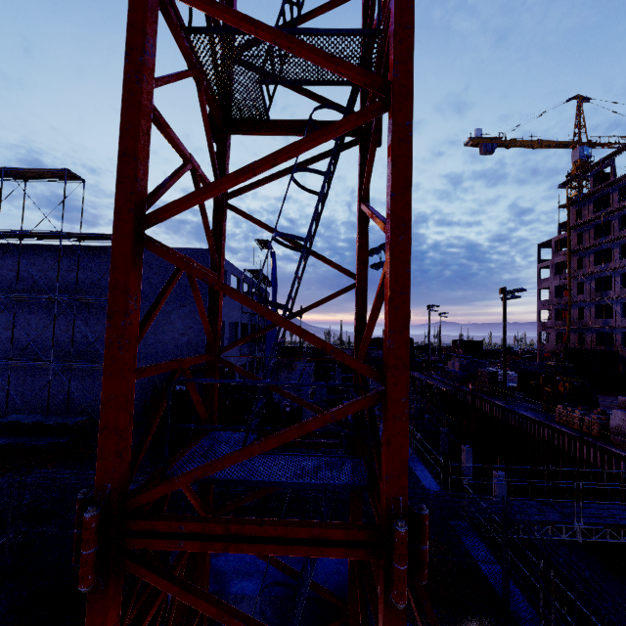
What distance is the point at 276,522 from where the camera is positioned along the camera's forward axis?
2.55m

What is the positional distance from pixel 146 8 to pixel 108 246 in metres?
22.4

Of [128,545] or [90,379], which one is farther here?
[90,379]

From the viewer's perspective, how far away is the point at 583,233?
162ft

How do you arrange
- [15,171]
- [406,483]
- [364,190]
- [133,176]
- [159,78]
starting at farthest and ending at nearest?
[15,171] > [364,190] > [159,78] > [133,176] > [406,483]

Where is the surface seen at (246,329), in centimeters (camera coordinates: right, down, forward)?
(-682, 167, 3234)

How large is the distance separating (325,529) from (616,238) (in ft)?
190

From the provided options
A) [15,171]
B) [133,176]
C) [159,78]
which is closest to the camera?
[133,176]

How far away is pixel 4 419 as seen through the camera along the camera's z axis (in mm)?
16922

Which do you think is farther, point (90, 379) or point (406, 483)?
point (90, 379)

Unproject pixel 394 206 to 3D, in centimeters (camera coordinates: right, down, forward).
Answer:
(68, -88, 260)

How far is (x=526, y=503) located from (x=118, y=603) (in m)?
14.8

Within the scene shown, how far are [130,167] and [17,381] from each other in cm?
2632

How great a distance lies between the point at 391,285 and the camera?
8.40 feet

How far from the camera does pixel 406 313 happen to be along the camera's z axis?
2.54 m

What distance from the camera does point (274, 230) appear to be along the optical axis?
454 cm

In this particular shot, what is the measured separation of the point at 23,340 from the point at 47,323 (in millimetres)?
1946

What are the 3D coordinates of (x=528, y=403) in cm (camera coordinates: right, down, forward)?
(2119, 889, 3075)

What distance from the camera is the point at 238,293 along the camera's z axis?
8.62 feet

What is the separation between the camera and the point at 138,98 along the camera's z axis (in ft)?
8.85

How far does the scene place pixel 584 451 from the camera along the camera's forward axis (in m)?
20.2

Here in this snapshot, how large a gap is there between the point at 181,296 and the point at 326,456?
19375mm

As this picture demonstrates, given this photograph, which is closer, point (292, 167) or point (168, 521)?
point (168, 521)
